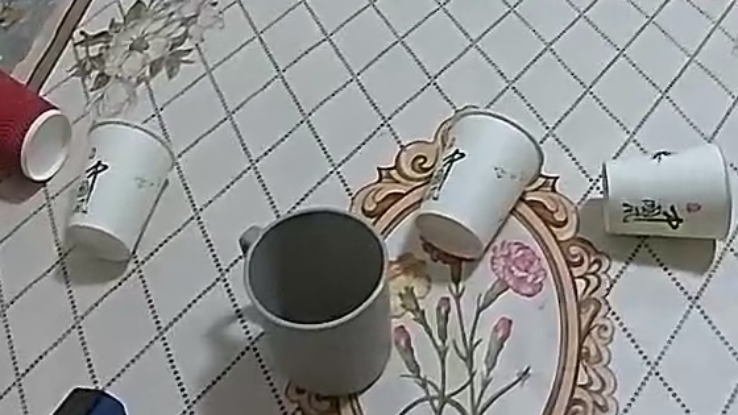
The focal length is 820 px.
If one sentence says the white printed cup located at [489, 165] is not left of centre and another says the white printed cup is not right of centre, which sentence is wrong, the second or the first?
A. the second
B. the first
A
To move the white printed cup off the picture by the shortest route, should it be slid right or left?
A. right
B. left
A
